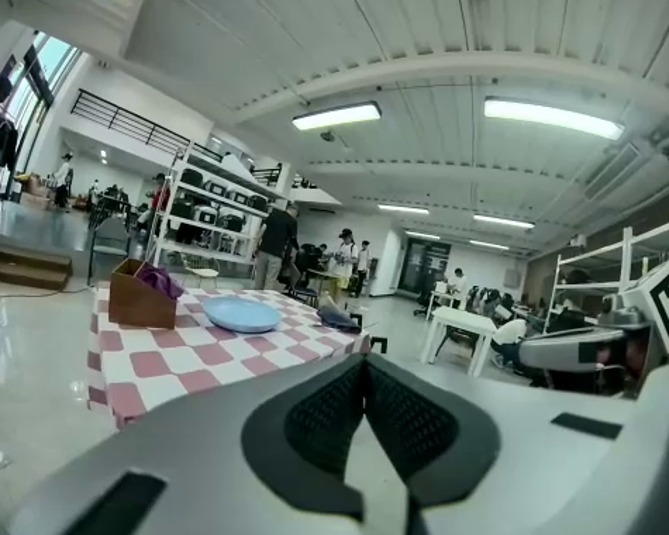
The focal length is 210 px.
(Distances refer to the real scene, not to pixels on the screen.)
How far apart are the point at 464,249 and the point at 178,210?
621.3 cm

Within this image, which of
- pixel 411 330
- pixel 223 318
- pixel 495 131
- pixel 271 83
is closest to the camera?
pixel 223 318

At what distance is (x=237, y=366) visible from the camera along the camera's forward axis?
0.420m

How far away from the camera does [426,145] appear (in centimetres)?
259.5

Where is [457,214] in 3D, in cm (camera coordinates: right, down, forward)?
(302.8, -129.5, 461.6)

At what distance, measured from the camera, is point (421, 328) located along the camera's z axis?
4.259 metres

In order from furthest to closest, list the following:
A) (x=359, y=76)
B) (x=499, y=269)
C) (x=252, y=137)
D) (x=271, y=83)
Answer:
(x=499, y=269)
(x=252, y=137)
(x=271, y=83)
(x=359, y=76)

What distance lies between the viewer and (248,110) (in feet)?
8.469

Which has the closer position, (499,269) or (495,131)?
(495,131)

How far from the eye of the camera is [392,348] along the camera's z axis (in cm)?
300.9

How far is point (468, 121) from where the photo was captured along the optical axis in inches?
70.88

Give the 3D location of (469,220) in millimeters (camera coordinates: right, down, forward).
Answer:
(3399, -1166, 4607)

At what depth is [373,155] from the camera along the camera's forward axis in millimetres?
3340

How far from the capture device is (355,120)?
1975mm

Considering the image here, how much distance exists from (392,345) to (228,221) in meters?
3.115

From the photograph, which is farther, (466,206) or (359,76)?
(466,206)

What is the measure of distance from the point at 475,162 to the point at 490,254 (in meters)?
3.341

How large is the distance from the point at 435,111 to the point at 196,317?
2764mm

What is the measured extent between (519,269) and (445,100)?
504.2 cm

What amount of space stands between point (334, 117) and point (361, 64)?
0.638m

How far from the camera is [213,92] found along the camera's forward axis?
2363 mm

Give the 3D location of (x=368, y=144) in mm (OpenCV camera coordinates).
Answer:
(503, -1966, 3017)

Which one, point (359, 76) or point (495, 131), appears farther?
point (495, 131)
